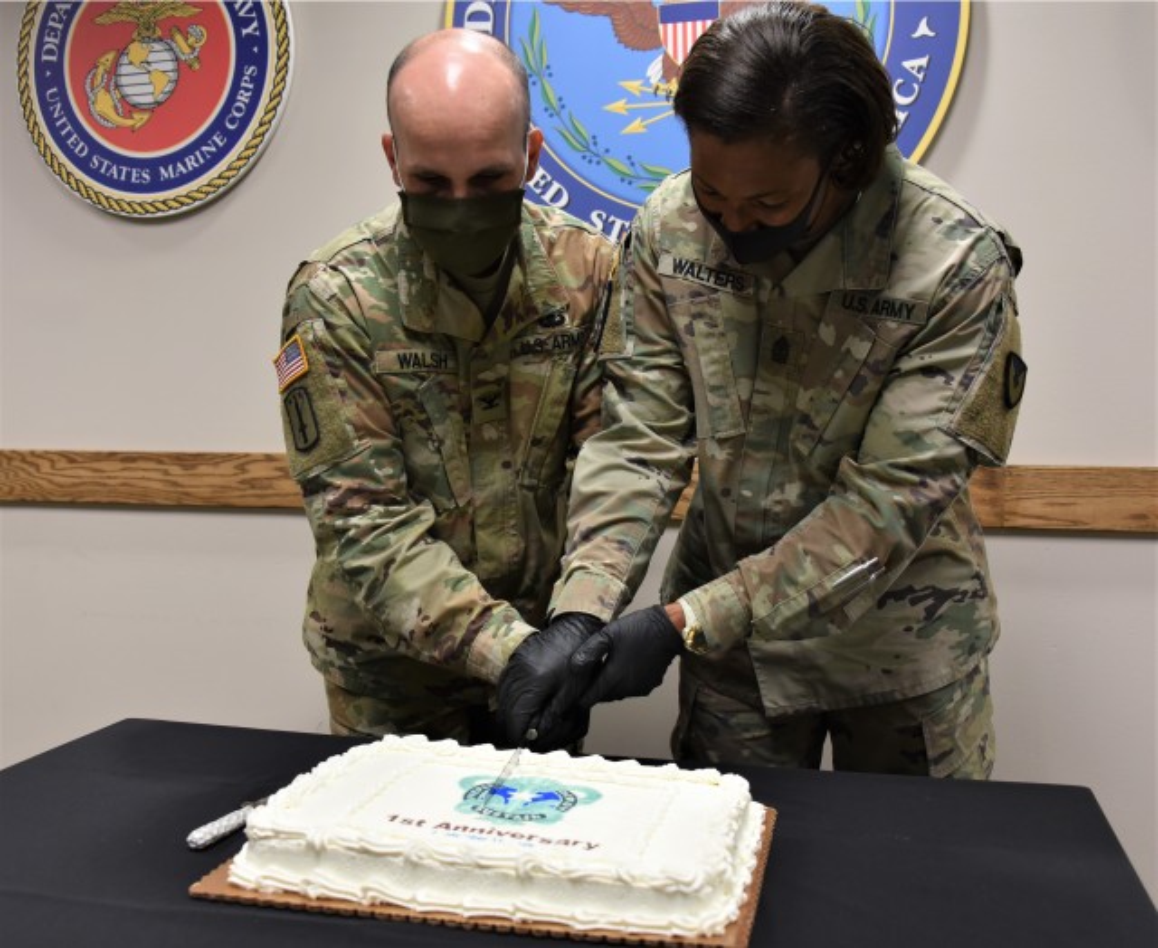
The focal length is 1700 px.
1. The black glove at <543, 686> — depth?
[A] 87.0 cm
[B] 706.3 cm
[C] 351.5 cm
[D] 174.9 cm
D
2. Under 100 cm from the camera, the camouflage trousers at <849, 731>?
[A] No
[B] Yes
A
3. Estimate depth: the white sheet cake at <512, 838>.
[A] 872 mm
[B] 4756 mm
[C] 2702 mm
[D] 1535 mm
D
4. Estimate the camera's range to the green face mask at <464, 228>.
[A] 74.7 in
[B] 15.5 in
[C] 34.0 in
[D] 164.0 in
A
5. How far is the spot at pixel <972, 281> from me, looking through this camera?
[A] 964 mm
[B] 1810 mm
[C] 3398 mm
B
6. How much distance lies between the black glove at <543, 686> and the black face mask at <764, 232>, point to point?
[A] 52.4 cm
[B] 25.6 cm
A
